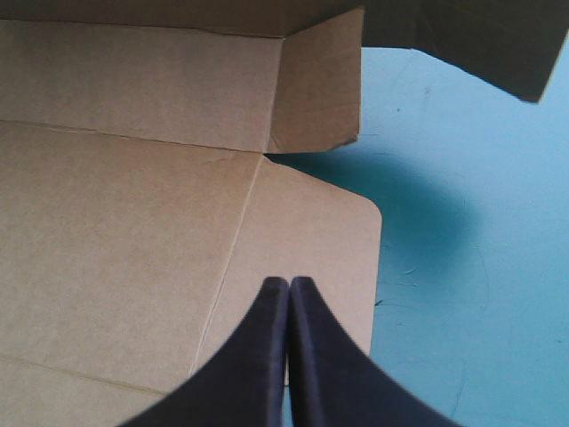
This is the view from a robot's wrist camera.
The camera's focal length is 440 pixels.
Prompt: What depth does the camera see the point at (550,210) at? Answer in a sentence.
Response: The range from the camera to the point at (550,210) is 295 millimetres.

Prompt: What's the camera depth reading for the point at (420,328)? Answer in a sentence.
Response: From the viewpoint of this photo, the point at (420,328) is 250 millimetres away.

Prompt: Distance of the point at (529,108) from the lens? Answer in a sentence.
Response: The range from the camera to the point at (529,108) is 357 millimetres.

